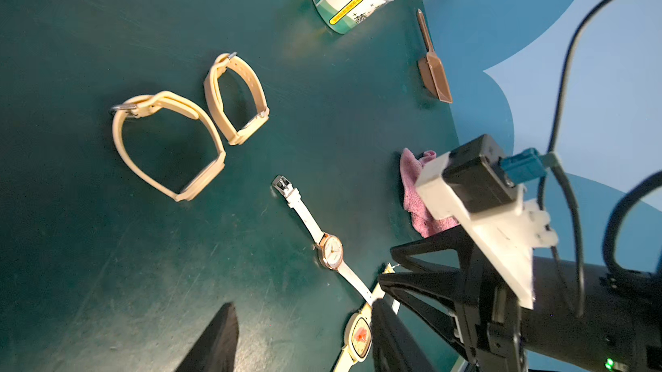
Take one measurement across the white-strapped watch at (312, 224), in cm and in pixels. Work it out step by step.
Physical span ≈ 12.4 cm
Opposite edges: (283, 176), (351, 285)
Span in the image = √((351 - 283)² + (285 - 176)²) = 128 px
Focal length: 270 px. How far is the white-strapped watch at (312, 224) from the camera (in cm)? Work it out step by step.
Distance = focal length × physical span / span in the image = 270 × 12.4 / 128 = 26.2 cm
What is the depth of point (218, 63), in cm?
20.1
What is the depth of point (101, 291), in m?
0.143
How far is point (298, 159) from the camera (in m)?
0.260
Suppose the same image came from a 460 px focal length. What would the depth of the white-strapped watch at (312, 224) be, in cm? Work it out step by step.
Distance = focal length × physical span / span in the image = 460 × 12.4 / 128 = 44.6 cm
